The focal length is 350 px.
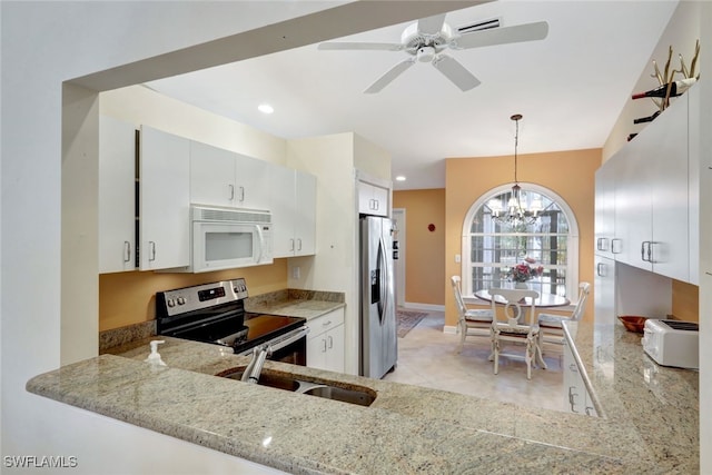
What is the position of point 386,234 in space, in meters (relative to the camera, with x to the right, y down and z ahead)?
(0.33, -0.04, 3.79)

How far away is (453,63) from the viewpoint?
2100 millimetres

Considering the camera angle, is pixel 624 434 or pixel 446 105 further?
pixel 446 105

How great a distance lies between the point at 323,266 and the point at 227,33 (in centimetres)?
264

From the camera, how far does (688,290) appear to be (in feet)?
6.74

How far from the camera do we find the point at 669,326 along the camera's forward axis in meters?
1.79

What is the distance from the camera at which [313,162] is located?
11.4 feet

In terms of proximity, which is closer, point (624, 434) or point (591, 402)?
point (624, 434)

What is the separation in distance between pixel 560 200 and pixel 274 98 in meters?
4.15

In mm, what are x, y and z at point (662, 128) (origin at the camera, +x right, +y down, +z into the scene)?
(1240, -441, 1419)

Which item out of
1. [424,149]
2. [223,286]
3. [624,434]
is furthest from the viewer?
[424,149]

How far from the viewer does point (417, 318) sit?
22.0ft

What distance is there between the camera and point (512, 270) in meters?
4.98

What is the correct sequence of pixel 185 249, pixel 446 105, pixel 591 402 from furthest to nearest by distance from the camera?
1. pixel 446 105
2. pixel 185 249
3. pixel 591 402

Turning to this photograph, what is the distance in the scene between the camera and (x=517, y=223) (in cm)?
527

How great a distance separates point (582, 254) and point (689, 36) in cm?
361

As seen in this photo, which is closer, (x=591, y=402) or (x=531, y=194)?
(x=591, y=402)

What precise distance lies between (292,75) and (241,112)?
3.28ft

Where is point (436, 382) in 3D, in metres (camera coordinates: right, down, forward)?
(0.86, 1.55, 3.76)

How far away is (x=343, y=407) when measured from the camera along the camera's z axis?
0.91m

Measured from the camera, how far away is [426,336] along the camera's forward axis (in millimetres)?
5473

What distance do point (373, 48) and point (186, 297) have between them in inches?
80.4

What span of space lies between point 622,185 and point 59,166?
8.79 feet
